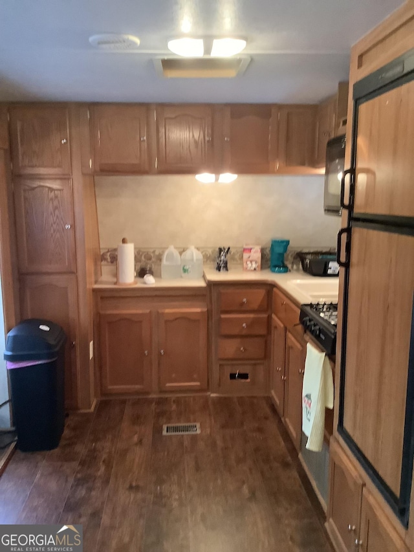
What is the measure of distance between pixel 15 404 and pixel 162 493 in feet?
3.56

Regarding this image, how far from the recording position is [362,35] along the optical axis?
1.75 m

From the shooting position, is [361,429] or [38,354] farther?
[38,354]

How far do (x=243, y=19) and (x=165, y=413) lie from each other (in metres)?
2.61

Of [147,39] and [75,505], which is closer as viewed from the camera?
[147,39]

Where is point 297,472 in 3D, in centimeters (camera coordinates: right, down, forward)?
(52, 114, 260)

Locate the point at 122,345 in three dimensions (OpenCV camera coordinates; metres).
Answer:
(-0.65, 0.54, 3.43)

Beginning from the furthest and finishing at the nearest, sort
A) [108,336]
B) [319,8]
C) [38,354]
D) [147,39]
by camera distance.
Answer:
[108,336] → [38,354] → [147,39] → [319,8]

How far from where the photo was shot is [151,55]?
202 centimetres

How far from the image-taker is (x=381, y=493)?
1571 mm

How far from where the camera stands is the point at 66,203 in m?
3.07

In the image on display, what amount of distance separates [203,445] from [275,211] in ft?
6.46

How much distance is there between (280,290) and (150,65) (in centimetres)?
171

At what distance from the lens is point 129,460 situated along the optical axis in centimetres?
272

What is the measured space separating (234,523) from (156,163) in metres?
2.30

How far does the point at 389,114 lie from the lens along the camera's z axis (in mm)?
1488

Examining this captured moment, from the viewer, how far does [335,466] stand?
1.99 m

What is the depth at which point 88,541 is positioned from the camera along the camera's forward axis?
6.81 feet

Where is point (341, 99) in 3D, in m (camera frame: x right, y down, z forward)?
(0.75, -0.98, 2.49)

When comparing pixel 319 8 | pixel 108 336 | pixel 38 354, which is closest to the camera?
pixel 319 8

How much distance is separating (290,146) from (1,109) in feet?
6.51

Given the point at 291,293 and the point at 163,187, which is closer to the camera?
the point at 291,293

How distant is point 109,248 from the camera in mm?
3736
